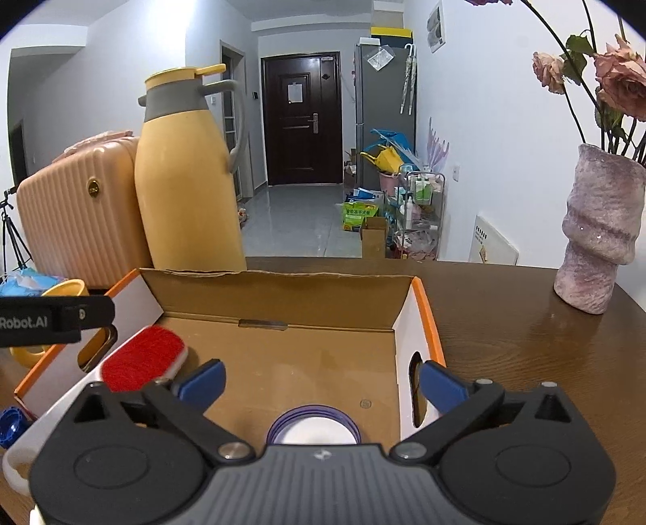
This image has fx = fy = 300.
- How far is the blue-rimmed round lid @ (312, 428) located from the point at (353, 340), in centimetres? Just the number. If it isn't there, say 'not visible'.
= 11.7
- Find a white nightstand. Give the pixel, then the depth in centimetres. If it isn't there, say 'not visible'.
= not visible
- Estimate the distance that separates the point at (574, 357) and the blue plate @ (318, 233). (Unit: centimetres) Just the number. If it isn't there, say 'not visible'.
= not visible
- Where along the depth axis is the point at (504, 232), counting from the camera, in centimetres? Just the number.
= 100.3
